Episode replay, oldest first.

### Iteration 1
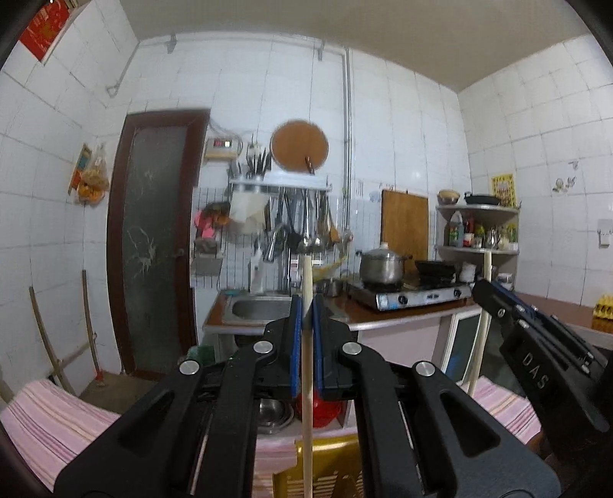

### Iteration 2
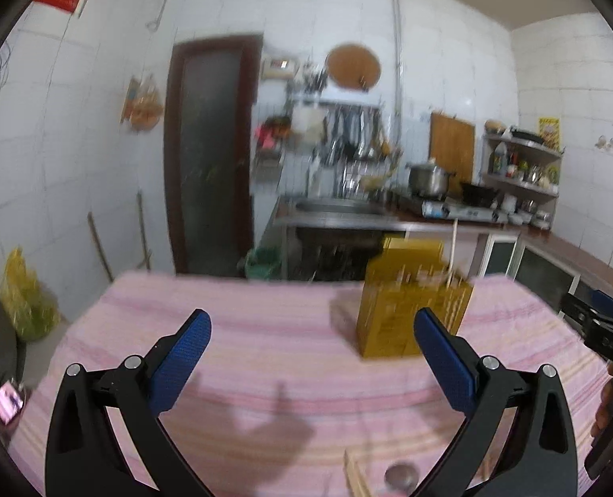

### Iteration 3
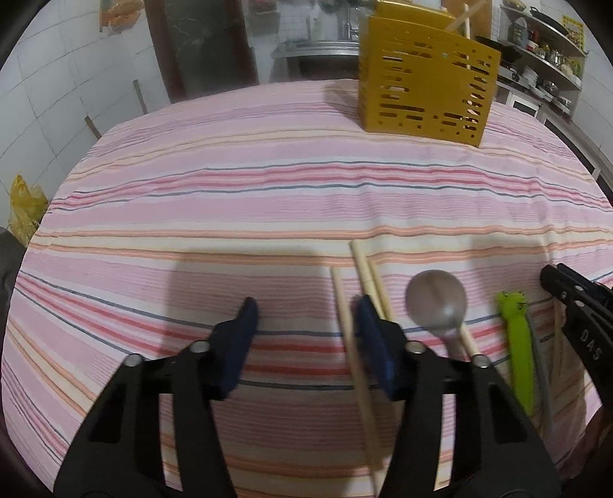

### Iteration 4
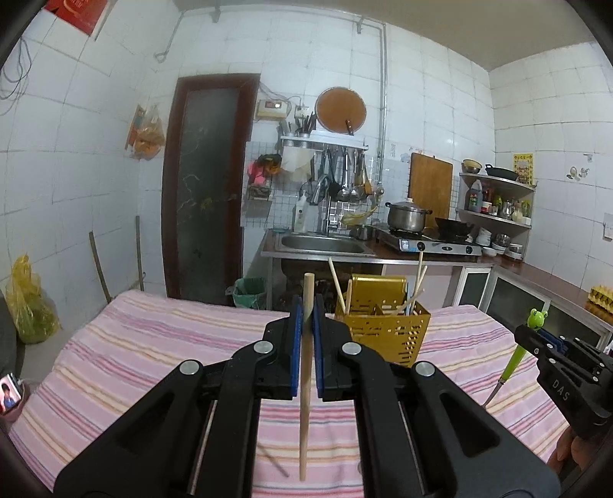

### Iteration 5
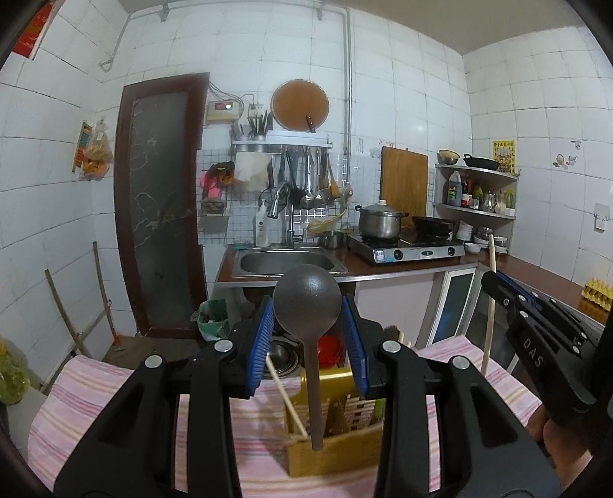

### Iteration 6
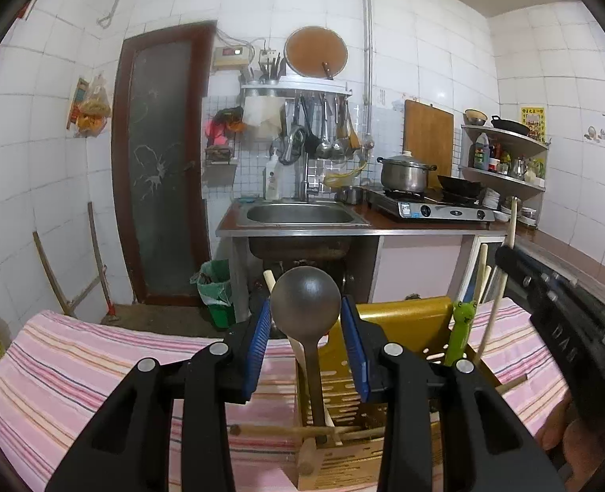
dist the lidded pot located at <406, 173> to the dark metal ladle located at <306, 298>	3.6 feet
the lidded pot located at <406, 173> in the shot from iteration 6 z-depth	3.4 feet
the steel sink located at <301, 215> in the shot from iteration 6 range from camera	3.5 feet
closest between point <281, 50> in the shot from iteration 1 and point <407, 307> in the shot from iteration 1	Point <407, 307> in the shot from iteration 1
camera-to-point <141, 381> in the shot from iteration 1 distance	3.9 feet
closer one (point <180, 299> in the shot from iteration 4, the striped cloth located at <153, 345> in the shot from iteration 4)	The striped cloth located at <153, 345> in the shot from iteration 4
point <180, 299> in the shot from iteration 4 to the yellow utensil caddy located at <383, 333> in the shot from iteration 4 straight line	6.0 feet
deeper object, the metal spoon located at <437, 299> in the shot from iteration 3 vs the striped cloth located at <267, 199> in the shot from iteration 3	The striped cloth
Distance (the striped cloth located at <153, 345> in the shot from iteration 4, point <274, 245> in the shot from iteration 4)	2.9 feet
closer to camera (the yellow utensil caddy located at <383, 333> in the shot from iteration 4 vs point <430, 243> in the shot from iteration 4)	The yellow utensil caddy located at <383, 333> in the shot from iteration 4
